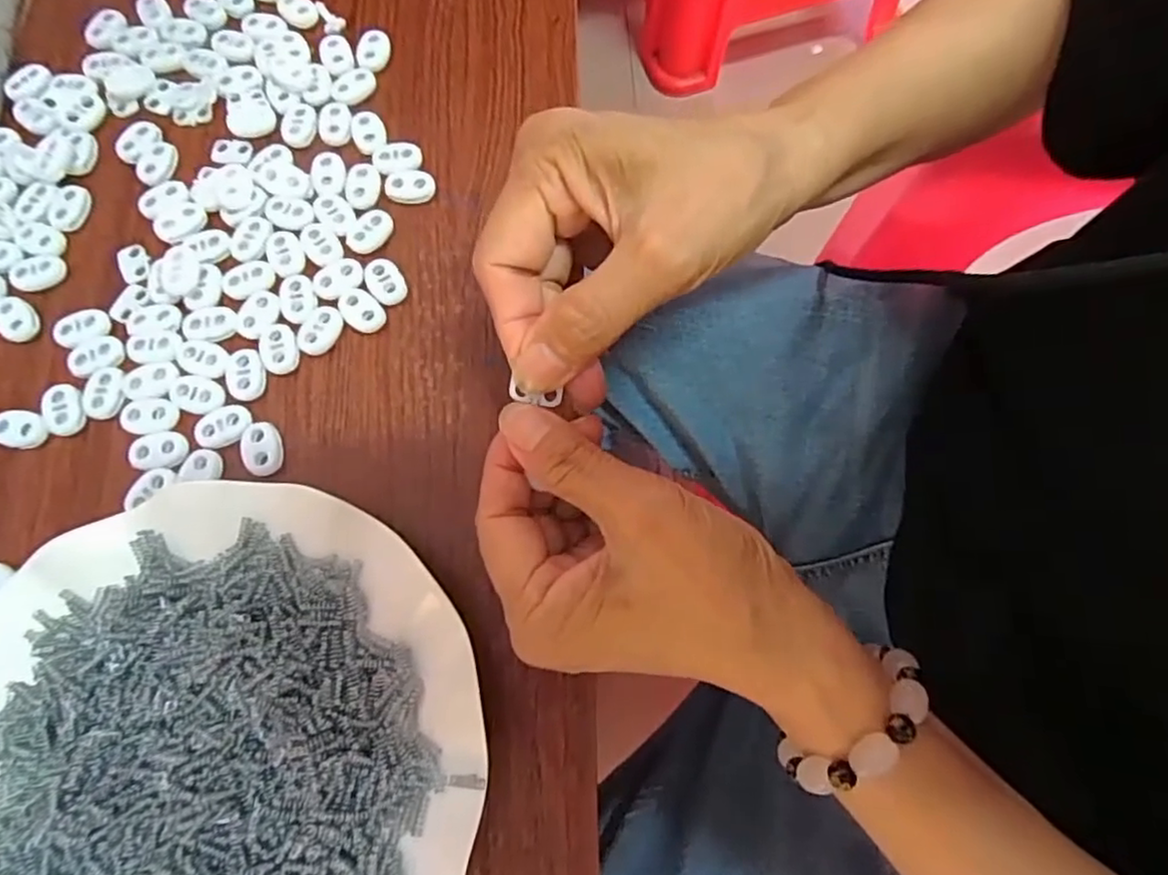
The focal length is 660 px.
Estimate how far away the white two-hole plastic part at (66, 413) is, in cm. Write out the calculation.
Opposite edges: (63, 384), (63, 437)
Actual size ≈ 2.2 cm
Size in the image = 437 − 384 = 53 px
Distance from the camera = focal length × actual size / size in the image = 660 × 2.2 / 53 = 27.4 cm
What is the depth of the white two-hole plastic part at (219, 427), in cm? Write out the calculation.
Opposite edges: (195, 440), (251, 414)
Actual size ≈ 2.5 cm
Size in the image = √((251 − 195)² + (440 − 414)²) = 62 px
Distance from the camera = focal length × actual size / size in the image = 660 × 2.5 / 62 = 26.6 cm
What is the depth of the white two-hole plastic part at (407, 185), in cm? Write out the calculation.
Opposite edges: (383, 187), (436, 187)
Actual size ≈ 2.4 cm
Size in the image = 436 − 383 = 53 px
Distance from the camera = focal length × actual size / size in the image = 660 × 2.4 / 53 = 29.9 cm
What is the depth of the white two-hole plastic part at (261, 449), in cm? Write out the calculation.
Opposite edges: (261, 421), (261, 477)
Actual size ≈ 2.3 cm
Size in the image = 477 − 421 = 56 px
Distance from the camera = focal length × actual size / size in the image = 660 × 2.3 / 56 = 27.1 cm
